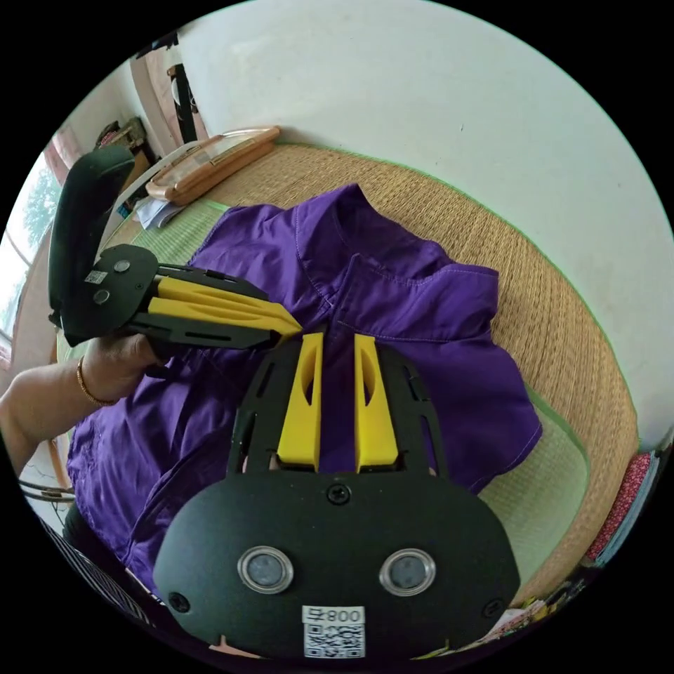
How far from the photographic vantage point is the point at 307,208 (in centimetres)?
20.3

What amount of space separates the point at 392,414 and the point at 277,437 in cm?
4.5

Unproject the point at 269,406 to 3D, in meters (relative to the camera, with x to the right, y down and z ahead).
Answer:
(-0.029, 0.025, 0.075)

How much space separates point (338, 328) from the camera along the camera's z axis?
187 mm

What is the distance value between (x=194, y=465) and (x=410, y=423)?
224 mm

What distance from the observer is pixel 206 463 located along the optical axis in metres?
0.154

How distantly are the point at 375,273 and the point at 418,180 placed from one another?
0.254m

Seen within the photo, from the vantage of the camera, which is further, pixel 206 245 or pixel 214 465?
pixel 206 245

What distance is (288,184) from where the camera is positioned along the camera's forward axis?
287 mm

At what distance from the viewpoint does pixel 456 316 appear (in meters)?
0.171

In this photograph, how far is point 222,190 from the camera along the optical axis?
1.010 feet

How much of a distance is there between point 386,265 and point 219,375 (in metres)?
0.219

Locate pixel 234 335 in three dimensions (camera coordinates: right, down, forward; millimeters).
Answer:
(-64, -5, 109)

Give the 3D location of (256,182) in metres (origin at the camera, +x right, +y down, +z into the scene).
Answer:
(-0.171, -0.328, 0.301)

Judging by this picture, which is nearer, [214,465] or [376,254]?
[214,465]

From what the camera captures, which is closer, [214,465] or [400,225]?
[214,465]

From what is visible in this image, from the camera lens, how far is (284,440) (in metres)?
0.064

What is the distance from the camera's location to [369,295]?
0.198 metres

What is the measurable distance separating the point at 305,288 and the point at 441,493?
0.657 feet

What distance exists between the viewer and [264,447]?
0.061m

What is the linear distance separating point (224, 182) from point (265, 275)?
14.20 inches
